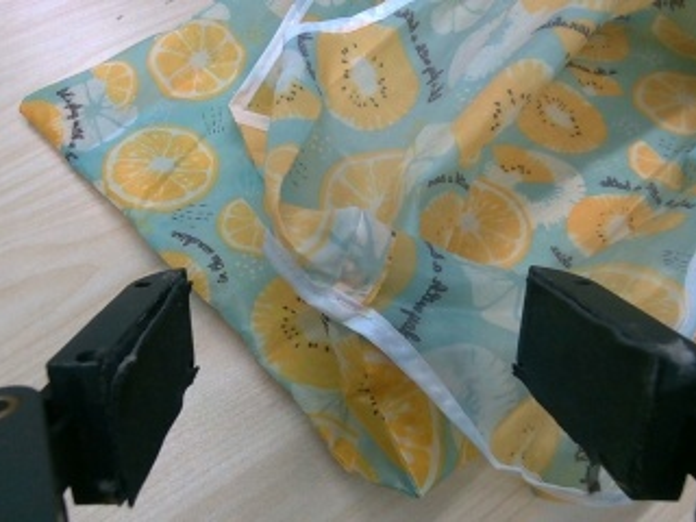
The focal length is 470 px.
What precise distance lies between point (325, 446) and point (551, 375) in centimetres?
9.6

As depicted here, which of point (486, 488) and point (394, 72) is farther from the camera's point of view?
point (394, 72)

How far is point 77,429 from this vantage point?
0.064 metres

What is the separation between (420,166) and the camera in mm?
149

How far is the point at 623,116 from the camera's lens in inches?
9.78

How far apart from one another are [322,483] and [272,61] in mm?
189

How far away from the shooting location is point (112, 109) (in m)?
0.223

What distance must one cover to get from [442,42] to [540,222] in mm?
89

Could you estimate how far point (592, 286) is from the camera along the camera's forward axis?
9.0 cm

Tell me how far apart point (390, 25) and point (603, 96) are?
0.129 metres

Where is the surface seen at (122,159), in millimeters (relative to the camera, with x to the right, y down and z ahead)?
(-104, -47, 210)

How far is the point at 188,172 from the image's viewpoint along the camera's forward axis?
0.690 feet

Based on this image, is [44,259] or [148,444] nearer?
[148,444]

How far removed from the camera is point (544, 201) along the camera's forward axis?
219mm

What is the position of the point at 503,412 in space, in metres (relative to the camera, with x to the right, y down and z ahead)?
(0.043, 0.042, 0.134)

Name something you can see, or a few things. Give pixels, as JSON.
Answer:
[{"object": "cloth bag", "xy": [425, 207]}]

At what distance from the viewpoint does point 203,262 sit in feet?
0.607

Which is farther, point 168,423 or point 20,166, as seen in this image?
point 20,166
